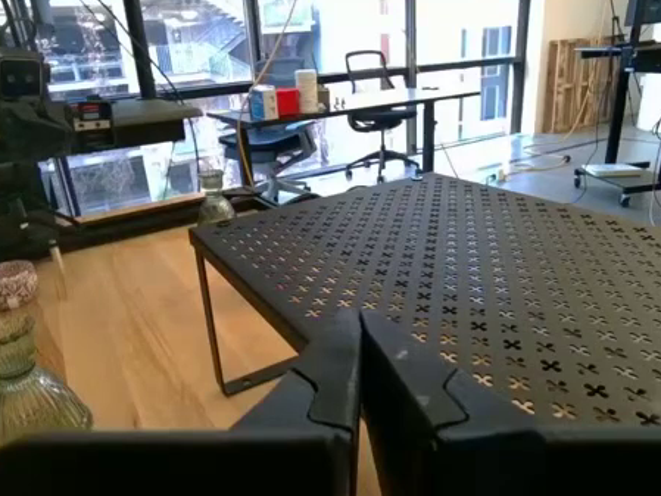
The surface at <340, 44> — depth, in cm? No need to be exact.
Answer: 387 centimetres
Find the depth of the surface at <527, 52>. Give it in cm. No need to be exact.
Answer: 510 centimetres
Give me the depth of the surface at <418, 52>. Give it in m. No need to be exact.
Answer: 4.40 metres
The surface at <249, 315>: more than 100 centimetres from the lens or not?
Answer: No
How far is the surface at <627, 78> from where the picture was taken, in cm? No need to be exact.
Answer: 357 centimetres
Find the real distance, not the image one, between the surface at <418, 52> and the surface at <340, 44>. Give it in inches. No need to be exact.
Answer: 36 inches
